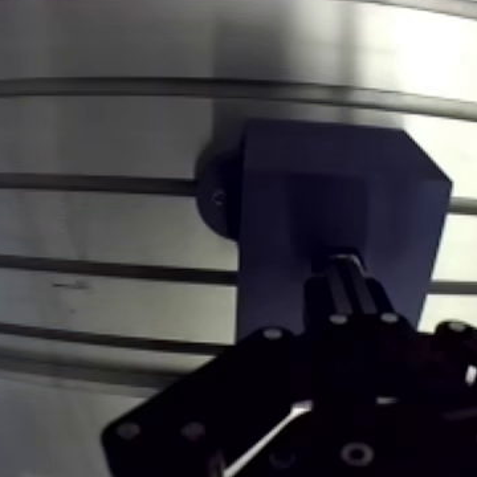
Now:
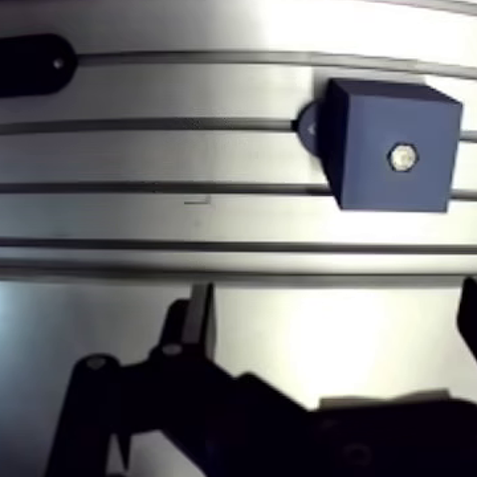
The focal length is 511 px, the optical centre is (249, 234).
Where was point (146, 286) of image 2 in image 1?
[19, 378]
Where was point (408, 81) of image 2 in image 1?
[371, 124]
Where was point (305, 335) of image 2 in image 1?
hidden
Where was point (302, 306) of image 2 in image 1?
hidden
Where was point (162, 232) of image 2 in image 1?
[32, 316]
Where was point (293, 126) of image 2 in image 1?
[191, 190]
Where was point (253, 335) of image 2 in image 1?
hidden
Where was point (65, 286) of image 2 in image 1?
out of view
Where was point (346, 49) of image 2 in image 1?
[271, 73]
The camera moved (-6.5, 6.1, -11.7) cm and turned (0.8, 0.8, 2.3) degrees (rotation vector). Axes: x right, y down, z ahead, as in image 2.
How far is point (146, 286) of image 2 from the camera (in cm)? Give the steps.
Same point in image 1: (19, 378)
Lens distortion: too large to triangulate
Estimated depth: about 40.8 cm
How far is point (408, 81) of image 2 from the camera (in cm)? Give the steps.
Same point in image 1: (371, 124)
Lens distortion: too large to triangulate
Estimated depth: about 35.1 cm
